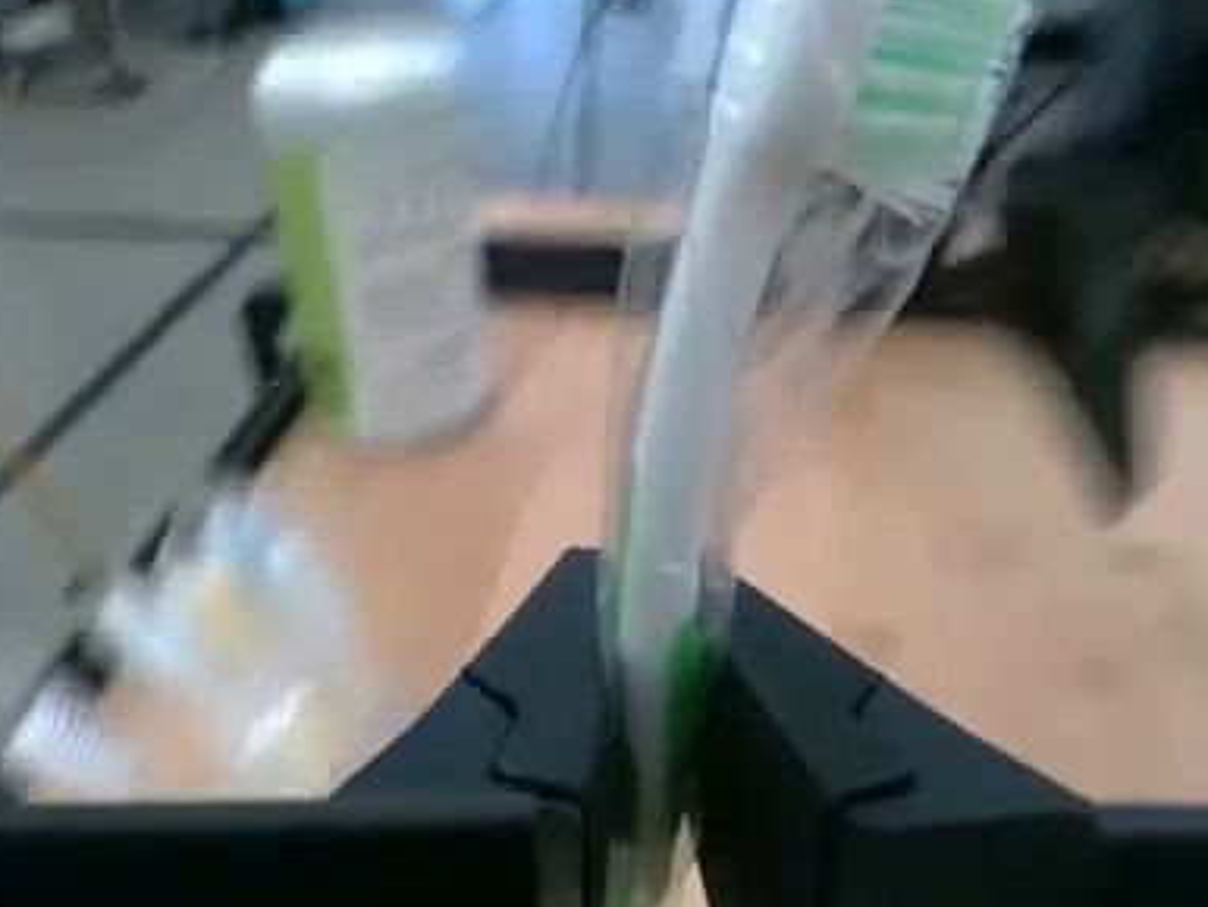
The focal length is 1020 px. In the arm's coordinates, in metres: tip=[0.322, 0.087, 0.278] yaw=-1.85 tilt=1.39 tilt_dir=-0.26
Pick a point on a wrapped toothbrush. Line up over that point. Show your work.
Wrapped toothbrush: pixel (767, 246)
Spot straight below the gripper: below the picture
Gap right in the picture ≈ 0.011 m
Gap up in the picture ≈ -0.009 m (measured in the arm's xy plane; from this camera angle, the point appears above the landing spot)
Picture right, in the arm's axes = (cos(yaw), sin(yaw)) = (cos(-1.85), sin(-1.85)) = (-0.276, -0.961)
Picture up, in the arm's axes = (-sin(yaw), cos(yaw)) = (0.961, -0.276)
Move = gap right × picture right + gap up × picture up = 0.011 × (-0.276, -0.961) + (-0.009) × (0.961, -0.276) = (-0.012, -0.008) m
Goal = tip + move = (0.322, 0.087) + (-0.012, -0.008) = (0.310, 0.079) m
Length of the move = √((-0.012)² + (-0.008)²) = 0.014 m
Lined up to begin with (within 0.02 m)? 0.014 < 0.02, so yes
